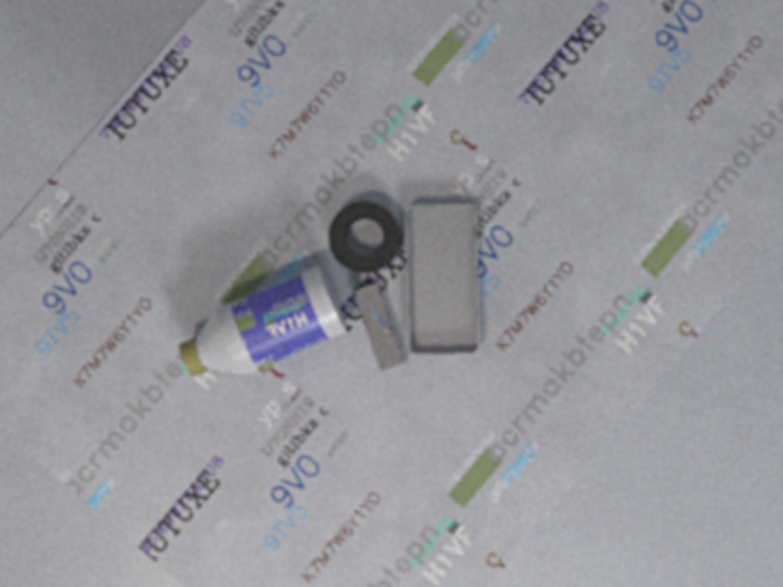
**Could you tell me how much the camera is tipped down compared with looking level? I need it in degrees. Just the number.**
88

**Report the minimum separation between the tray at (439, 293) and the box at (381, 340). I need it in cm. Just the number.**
0.7

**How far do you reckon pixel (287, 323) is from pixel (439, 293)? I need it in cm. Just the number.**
13.9

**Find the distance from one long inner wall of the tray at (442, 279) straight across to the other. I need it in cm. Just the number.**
5.7

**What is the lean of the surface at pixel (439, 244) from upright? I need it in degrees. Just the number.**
90

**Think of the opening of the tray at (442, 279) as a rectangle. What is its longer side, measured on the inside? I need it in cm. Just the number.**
12.4

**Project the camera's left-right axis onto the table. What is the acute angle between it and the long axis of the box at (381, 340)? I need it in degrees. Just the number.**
70

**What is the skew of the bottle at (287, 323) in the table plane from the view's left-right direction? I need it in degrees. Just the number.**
23

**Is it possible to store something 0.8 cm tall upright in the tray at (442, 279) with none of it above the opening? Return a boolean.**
true

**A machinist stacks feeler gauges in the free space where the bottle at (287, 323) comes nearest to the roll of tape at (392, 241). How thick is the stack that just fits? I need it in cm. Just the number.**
1.4

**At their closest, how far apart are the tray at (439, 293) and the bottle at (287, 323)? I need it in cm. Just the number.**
5.1

